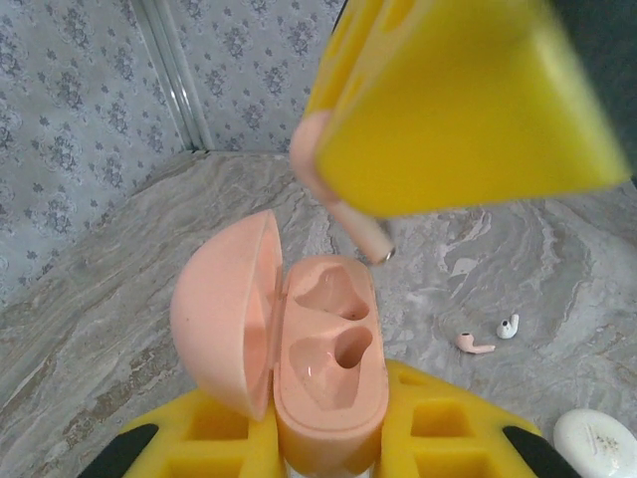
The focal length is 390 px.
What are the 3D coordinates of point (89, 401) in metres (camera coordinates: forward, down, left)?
(0.343, 0.144, 0.202)

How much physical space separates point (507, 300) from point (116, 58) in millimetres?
629

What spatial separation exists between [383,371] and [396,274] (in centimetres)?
36.2

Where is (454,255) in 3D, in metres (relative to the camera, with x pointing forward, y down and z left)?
(0.430, 0.018, -0.152)

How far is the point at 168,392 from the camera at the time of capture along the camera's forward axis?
1.117 ft

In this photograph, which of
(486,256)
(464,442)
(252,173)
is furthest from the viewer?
(252,173)

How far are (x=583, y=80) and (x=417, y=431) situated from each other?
57mm

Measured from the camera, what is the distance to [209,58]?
25.79 inches

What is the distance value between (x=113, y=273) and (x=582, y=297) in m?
0.511

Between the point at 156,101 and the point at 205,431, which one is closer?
the point at 205,431

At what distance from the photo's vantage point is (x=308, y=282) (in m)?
0.077

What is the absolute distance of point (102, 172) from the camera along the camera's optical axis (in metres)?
0.577

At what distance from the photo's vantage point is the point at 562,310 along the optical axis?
1.176 feet

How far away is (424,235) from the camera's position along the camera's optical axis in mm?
462

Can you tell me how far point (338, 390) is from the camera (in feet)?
0.214

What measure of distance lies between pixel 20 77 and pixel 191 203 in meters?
0.248

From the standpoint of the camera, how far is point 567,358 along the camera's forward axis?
32.2cm

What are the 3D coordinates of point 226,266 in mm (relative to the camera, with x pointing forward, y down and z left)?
(63, 4, 14)

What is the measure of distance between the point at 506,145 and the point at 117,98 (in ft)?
2.223

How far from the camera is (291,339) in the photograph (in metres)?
0.068

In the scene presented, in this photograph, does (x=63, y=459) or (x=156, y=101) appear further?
(x=156, y=101)

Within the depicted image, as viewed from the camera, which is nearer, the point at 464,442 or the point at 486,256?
the point at 464,442

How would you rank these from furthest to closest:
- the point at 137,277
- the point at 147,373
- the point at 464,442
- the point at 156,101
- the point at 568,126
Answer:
the point at 156,101 → the point at 137,277 → the point at 147,373 → the point at 464,442 → the point at 568,126
